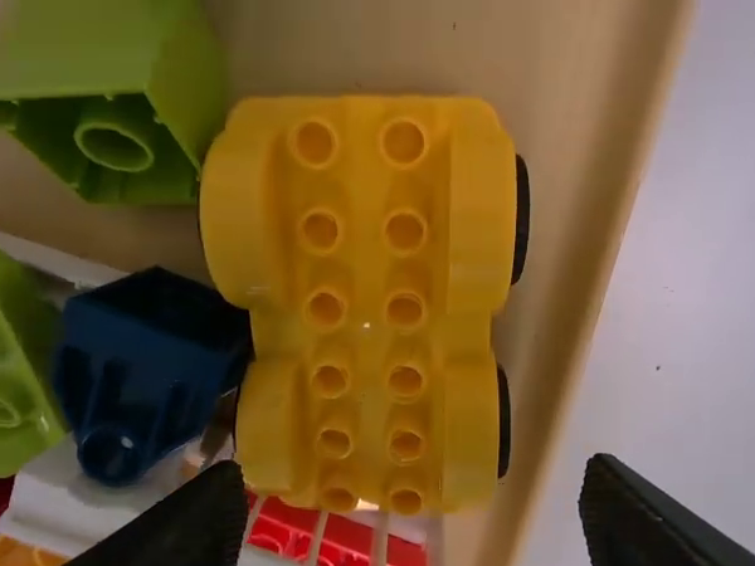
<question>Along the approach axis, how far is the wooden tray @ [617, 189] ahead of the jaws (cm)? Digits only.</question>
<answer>4</answer>
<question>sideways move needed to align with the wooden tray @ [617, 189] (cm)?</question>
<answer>right: 5</answer>
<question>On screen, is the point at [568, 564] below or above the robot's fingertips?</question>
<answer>below</answer>
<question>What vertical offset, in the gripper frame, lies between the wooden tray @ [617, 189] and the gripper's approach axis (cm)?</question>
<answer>up: 5</answer>
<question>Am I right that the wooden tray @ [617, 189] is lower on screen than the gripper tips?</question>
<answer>no</answer>
